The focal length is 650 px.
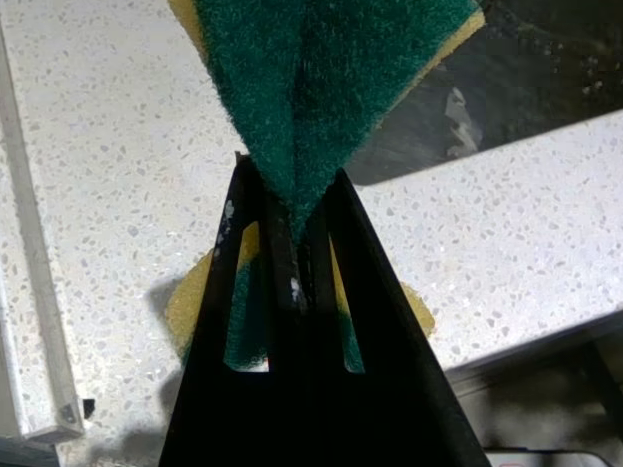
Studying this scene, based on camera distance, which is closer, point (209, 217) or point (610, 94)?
point (209, 217)

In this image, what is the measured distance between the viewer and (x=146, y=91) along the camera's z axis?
0.327m

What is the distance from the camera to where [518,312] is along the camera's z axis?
318 millimetres

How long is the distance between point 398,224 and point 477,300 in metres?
0.051

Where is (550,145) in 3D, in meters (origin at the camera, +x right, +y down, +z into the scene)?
(0.122, -0.046, 0.353)

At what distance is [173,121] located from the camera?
0.324 metres

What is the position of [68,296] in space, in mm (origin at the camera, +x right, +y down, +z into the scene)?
(-112, 29, 286)

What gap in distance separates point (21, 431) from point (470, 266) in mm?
212

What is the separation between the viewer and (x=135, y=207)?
0.305m

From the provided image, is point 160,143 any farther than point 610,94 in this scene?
No

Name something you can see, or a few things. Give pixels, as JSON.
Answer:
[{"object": "folded green-and-yellow sponge", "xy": [315, 21]}]

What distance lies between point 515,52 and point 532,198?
35.2cm

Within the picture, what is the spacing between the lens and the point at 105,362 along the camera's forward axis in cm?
28.1

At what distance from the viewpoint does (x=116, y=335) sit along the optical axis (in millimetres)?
285

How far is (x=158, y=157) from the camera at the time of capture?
316 millimetres

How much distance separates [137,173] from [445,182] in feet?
0.507

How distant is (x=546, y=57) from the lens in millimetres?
645

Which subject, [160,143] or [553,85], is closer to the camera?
[160,143]
